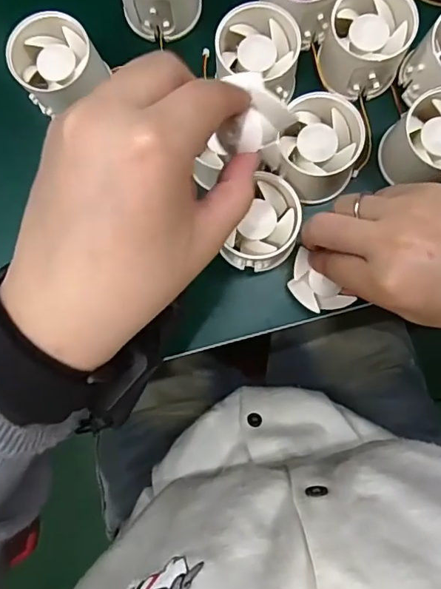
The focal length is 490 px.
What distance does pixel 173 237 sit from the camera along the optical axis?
0.161m

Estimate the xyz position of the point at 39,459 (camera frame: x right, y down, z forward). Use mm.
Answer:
(-88, 80, 243)

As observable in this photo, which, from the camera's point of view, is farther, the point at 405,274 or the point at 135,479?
the point at 135,479

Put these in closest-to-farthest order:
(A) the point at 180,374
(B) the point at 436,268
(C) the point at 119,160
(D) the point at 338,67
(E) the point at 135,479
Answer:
1. (C) the point at 119,160
2. (B) the point at 436,268
3. (D) the point at 338,67
4. (E) the point at 135,479
5. (A) the point at 180,374

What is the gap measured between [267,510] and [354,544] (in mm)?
52

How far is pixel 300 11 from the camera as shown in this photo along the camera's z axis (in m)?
0.295

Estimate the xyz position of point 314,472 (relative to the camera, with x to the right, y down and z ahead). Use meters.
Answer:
(0.058, 0.109, 0.308)

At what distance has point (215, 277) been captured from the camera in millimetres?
326

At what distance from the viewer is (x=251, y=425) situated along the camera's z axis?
1.433 ft

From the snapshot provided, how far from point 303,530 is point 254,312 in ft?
0.443

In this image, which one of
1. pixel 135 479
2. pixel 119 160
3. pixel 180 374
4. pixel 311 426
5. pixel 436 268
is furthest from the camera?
pixel 180 374

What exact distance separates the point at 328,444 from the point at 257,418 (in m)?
0.064

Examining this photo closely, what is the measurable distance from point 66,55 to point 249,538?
296 millimetres

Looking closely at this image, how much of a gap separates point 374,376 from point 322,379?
2.06 inches

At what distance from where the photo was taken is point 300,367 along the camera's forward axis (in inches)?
21.00

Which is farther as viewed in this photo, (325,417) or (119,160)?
(325,417)

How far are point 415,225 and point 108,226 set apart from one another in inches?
5.84

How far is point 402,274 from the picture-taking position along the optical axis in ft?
0.748

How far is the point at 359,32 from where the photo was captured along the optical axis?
29.7cm

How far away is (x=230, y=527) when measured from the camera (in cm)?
25.2

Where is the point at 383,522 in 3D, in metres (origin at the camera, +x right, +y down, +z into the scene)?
(0.077, 0.107, 0.237)

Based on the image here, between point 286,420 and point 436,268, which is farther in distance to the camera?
point 286,420

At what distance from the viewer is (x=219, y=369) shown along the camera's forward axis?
0.576m
